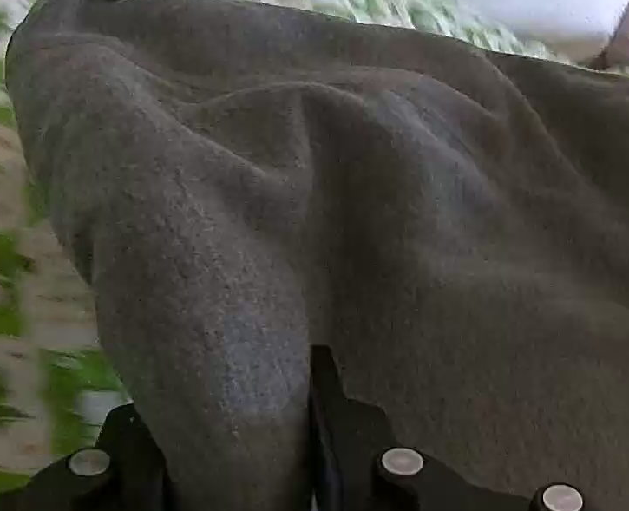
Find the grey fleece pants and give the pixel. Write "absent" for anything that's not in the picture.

(x=391, y=191)

